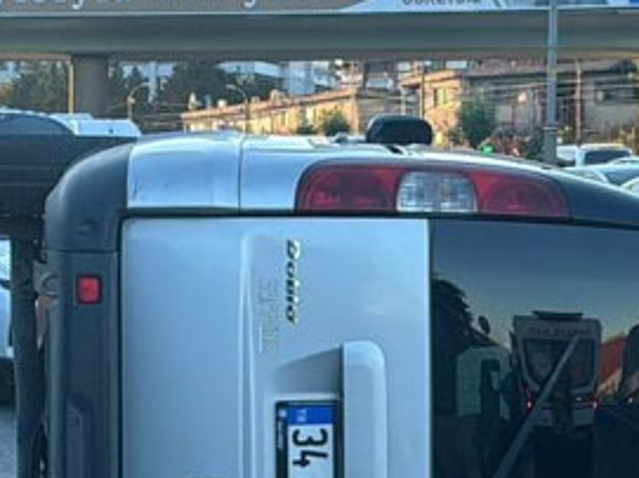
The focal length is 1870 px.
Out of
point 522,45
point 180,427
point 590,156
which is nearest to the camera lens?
point 180,427

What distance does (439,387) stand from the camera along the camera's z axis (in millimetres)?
3982

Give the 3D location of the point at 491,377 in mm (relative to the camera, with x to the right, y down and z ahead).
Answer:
(371, 300, 4017)

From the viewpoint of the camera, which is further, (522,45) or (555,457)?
(522,45)

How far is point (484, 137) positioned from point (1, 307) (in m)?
39.0

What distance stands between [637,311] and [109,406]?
117 cm

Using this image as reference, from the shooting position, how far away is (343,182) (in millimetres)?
4015

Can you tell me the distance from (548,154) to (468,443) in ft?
101

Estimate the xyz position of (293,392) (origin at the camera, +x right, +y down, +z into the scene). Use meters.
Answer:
(-0.05, 0.32, 3.95)

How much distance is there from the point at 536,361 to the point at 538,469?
237 millimetres

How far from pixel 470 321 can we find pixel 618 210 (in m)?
0.44

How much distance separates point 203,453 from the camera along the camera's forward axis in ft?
12.9

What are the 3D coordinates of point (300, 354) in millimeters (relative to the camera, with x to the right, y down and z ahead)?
(-39, 244, 3944)

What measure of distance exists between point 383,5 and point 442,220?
5016 cm

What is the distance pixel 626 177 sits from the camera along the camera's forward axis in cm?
2122

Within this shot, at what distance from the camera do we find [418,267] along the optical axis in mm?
3973

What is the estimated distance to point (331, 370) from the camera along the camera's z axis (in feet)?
13.0

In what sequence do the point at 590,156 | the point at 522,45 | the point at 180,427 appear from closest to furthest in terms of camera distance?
1. the point at 180,427
2. the point at 590,156
3. the point at 522,45

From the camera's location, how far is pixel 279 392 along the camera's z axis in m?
3.95

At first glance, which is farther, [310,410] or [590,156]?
[590,156]

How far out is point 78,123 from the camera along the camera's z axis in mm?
15931

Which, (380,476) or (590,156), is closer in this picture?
(380,476)

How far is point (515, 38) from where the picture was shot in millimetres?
56138
